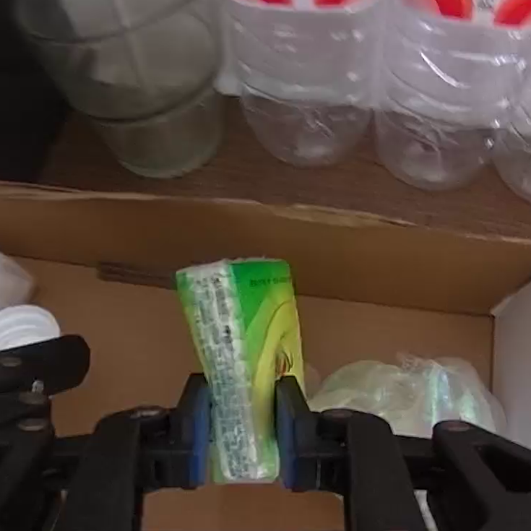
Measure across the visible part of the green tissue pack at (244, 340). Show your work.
Actual size ~ 5.9 cm
Endpoints: (230, 260), (270, 482)
Apparent size = sqrt((270 - 230)**2 + (482 - 260)**2) = 226 px
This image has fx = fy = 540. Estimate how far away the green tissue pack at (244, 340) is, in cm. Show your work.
Depth = focal length * actual size / apparent size = 540 * 5.9 / 226 = 14.1 cm
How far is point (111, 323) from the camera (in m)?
0.240
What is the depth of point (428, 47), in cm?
17.4
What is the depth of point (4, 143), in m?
0.247
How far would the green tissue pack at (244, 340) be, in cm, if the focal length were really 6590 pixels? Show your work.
Depth = focal length * actual size / apparent size = 6590 * 5.9 / 226 = 172.0 cm
